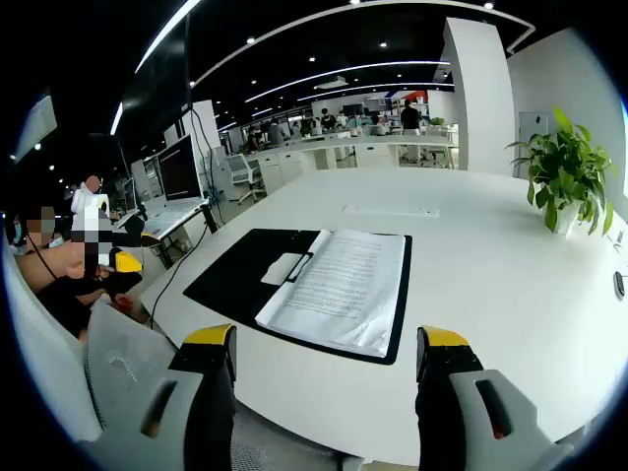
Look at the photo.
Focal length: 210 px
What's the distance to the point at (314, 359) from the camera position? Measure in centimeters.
25.0 centimeters

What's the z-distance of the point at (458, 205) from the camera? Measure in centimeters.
54.5 centimeters

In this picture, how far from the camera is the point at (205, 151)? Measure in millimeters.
3736 millimeters

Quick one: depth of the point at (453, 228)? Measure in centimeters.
44.6 centimeters

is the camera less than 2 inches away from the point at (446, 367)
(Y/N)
N

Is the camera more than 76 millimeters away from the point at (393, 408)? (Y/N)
Y

